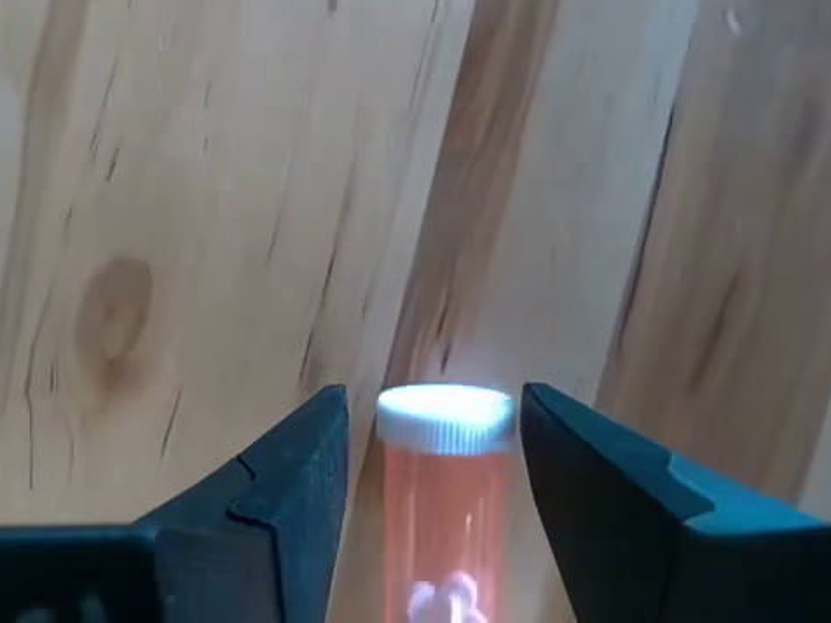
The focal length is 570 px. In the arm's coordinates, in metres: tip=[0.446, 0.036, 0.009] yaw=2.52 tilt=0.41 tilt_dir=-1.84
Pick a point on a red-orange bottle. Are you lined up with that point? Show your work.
Red-orange bottle: pixel (442, 423)
Going straight down, the gripper lands at: (445, 405)
Offset right in the picture ≈ 0.000 m
Offset up in the picture ≈ -0.004 m
Picture right, in the arm's axes = (cos(yaw), sin(yaw)) = (cos(2.52), sin(2.52)) = (-0.813, 0.582)
Picture up, in the arm's axes = (-sin(yaw), cos(yaw)) = (-0.582, -0.813)
Move = offset right * picture right + offset up * picture up = 0.000 * (-0.813, 0.582) + (-0.004) * (-0.582, -0.813) = (0.002, 0.003) m
Goal = tip + move = (0.446, 0.036) + (0.002, 0.003) = (0.448, 0.039) m
Length of the move = sqrt(0.002^2 + 0.003^2) = 0.004 m
Lined up (within 0.02 m)? 0.004 < 0.02, so yes
